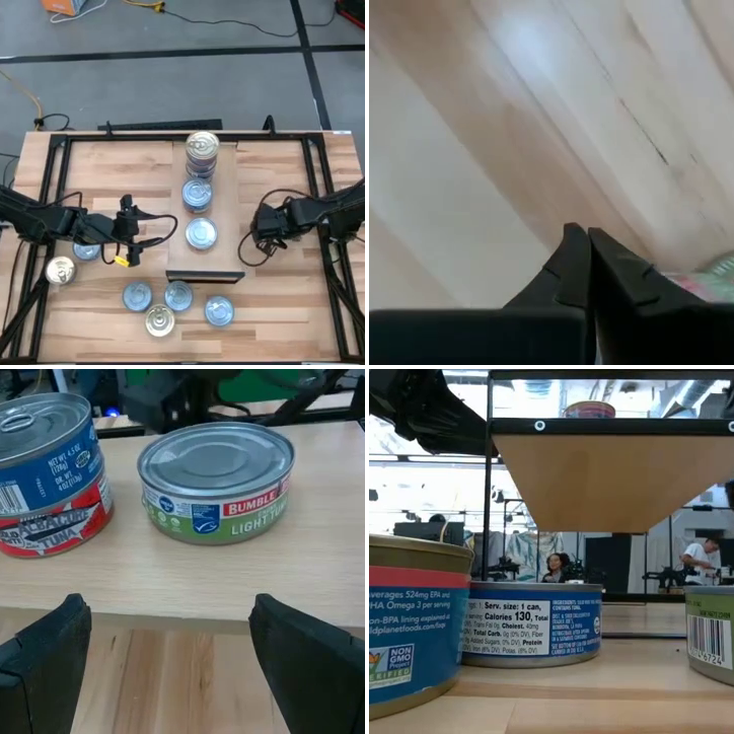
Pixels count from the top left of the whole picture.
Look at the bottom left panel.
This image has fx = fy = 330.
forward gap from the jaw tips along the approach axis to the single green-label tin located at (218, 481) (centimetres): 7
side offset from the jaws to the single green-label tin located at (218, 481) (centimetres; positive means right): 3
